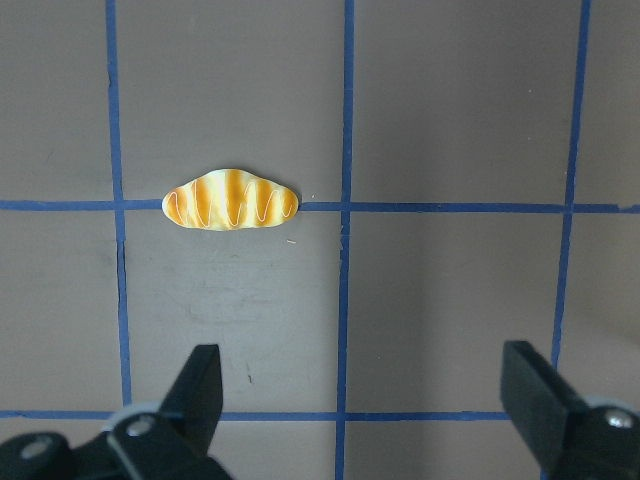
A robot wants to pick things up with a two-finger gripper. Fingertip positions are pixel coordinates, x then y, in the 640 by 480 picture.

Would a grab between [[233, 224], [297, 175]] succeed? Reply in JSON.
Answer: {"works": false, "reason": "finger_hits_object"}

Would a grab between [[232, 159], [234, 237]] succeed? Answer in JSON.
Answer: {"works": true}

